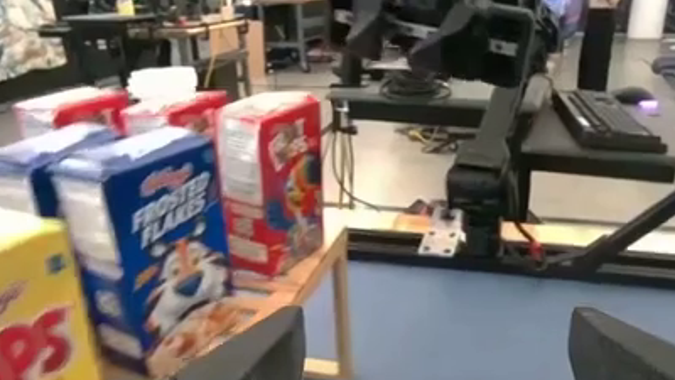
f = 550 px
Q1. How much reach is still needed along the approach axis to get level with the small red cardboard cereal box located at x=270, y=122 in centimeters? Number only.
A1. 26.7

Q2. How much reach is still needed along the approach axis to get level with the blue box located at x=10, y=184 in centimeters? Number only.
A2. 15.8

Q3. how much sideways and how much vertical for the gripper to target the small red cardboard cereal box located at x=270, y=122
In centimeters, please. Number only. Count right and down as positive.
A3. (-8.9, -0.2)

